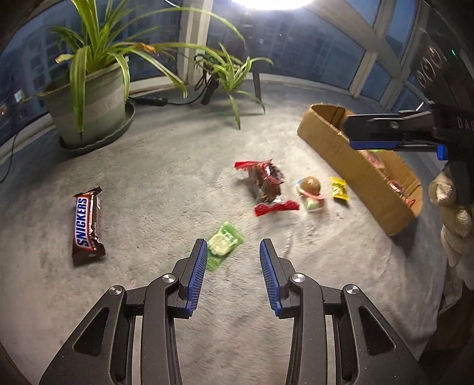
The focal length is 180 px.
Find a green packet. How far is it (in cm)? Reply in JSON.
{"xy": [226, 238], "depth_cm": 16.3}
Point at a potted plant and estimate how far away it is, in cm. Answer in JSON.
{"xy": [101, 84], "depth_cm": 14.3}
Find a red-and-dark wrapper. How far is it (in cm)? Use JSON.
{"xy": [88, 246], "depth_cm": 12.1}
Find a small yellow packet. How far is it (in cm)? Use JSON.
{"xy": [339, 186], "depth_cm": 23.0}
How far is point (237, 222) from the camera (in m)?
0.178
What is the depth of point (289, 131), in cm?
30.0
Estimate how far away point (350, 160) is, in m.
0.222
